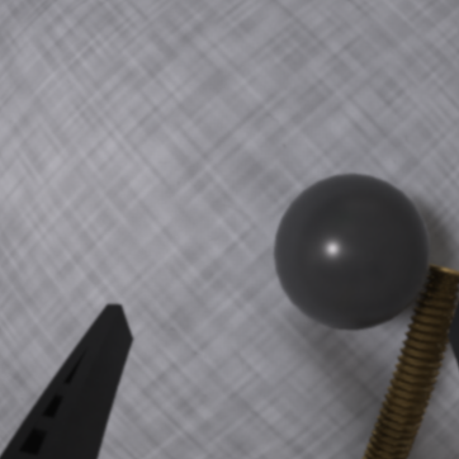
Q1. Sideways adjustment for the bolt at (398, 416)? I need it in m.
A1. Right 0.045 metres

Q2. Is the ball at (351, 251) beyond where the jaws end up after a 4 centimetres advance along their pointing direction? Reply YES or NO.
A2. NO

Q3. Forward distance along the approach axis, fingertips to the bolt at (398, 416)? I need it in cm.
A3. 1.8 centimetres

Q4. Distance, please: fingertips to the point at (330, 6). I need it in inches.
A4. 6.0 inches

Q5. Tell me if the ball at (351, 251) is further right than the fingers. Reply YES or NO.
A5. YES

